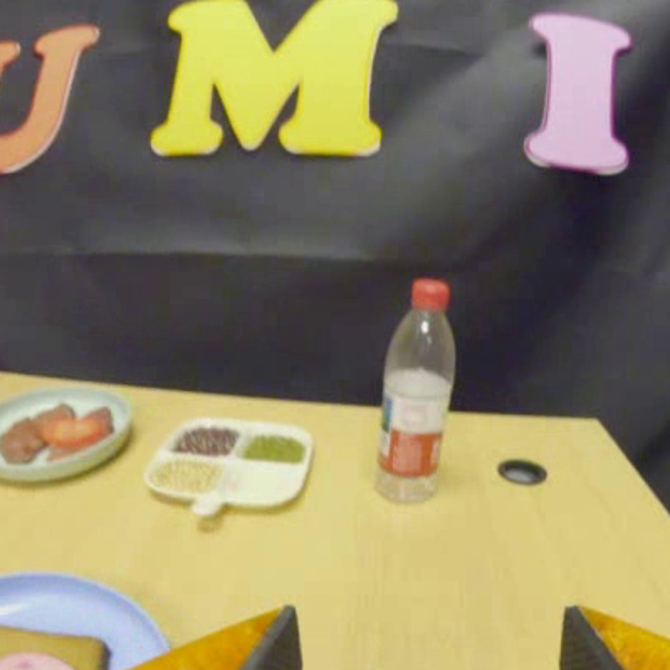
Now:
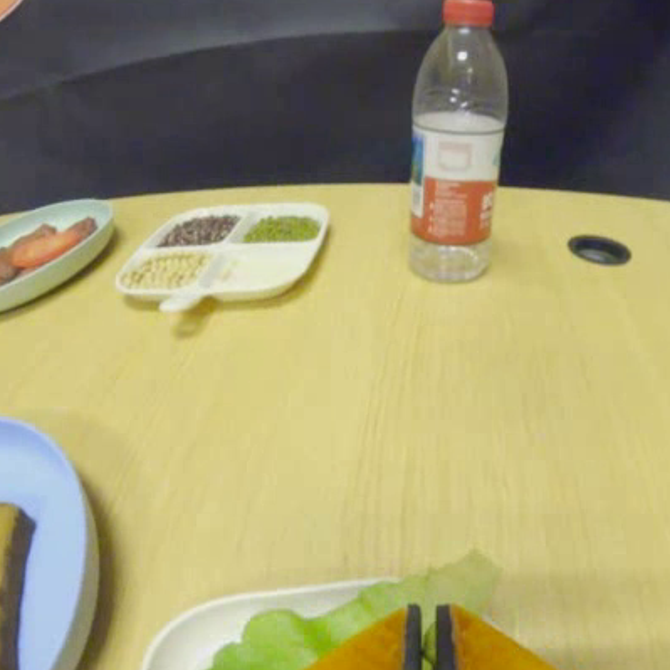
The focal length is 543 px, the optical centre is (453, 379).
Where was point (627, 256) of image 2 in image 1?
[544, 476]
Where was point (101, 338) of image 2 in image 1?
[137, 522]
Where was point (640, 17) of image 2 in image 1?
[572, 239]
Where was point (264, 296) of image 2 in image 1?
[268, 507]
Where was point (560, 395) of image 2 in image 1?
[489, 590]
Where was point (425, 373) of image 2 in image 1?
[392, 574]
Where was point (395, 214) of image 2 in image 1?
[364, 442]
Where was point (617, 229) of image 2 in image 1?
[538, 451]
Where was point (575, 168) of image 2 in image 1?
[509, 385]
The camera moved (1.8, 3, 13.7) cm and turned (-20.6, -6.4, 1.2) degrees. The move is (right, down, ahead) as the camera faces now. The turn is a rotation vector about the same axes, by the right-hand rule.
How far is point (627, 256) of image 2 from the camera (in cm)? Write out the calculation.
Same point in image 1: (544, 476)
Lens distortion: too large to triangulate
Depth by eye ~ 46.0 cm
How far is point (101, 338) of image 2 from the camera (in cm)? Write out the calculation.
Same point in image 1: (137, 522)
Lens distortion: too large to triangulate
Depth by eye ~ 33.2 cm
